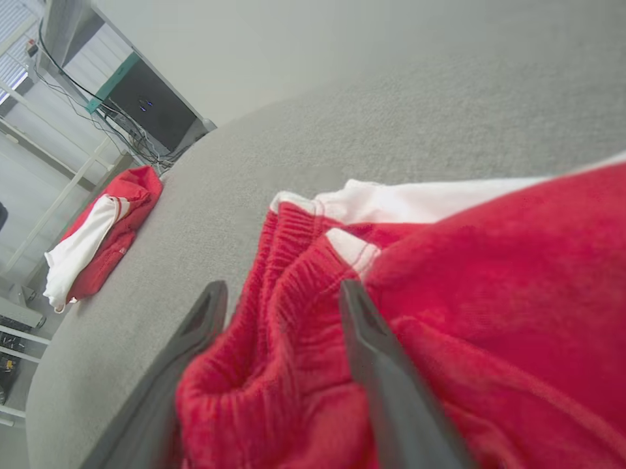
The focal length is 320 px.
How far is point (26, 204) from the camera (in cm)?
257.9
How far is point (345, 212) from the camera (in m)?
0.13
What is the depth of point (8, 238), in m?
2.51
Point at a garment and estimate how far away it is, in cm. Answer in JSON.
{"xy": [85, 256], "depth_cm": 36.2}
